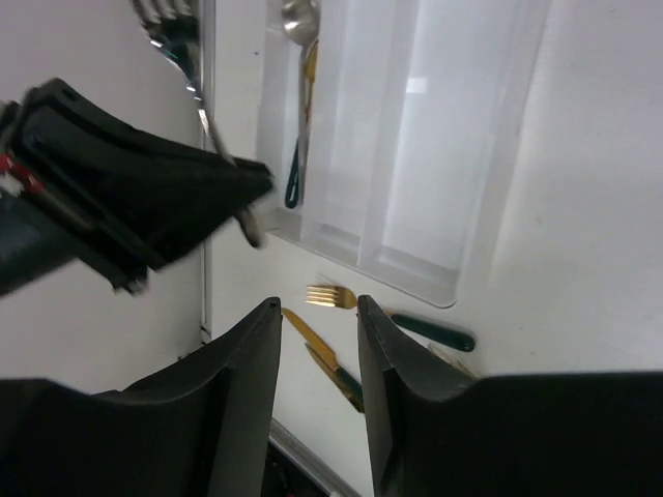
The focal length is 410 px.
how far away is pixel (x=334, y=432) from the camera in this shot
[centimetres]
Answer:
The estimated depth of pixel (x=334, y=432) from the camera is 49.4 cm.
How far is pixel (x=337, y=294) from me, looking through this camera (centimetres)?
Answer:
Pixel (x=337, y=294) is at a depth of 44.5 cm.
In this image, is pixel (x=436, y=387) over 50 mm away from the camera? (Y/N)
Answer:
Y
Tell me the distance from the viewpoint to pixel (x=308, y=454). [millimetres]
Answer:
The range from the camera to pixel (x=308, y=454) is 541 mm.
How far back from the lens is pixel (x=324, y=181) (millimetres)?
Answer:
Seen from the camera, pixel (x=324, y=181) lies at a depth of 432 mm.
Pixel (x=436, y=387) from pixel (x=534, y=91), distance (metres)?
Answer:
The estimated distance from pixel (x=534, y=91) to pixel (x=436, y=387) is 0.277 m.
